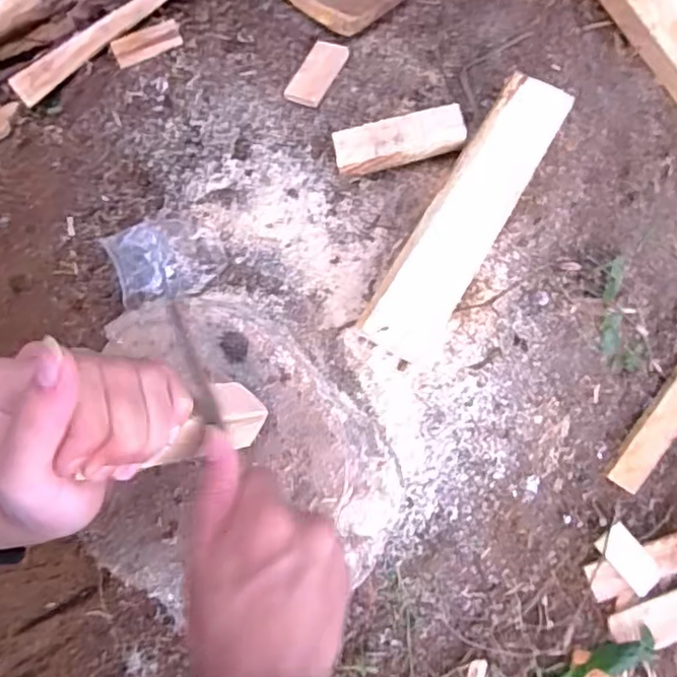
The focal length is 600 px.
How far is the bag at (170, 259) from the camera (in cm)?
52.7
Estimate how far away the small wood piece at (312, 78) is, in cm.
59.5
